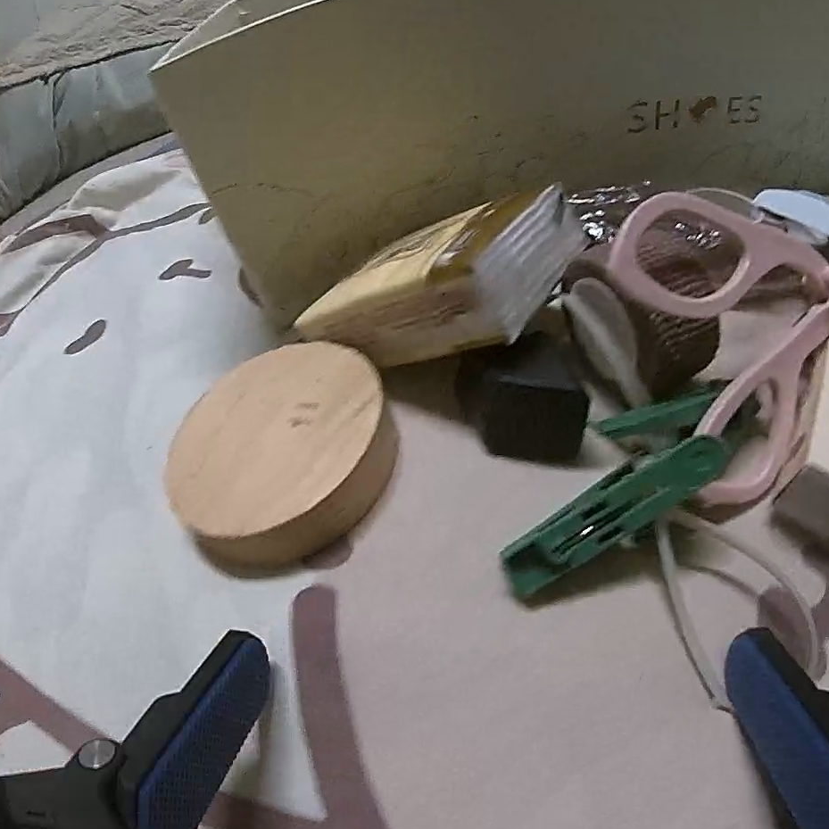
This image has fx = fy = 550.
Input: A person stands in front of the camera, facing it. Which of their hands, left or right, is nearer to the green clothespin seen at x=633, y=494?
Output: Left.
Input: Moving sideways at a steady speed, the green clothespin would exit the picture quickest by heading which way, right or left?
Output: Right.
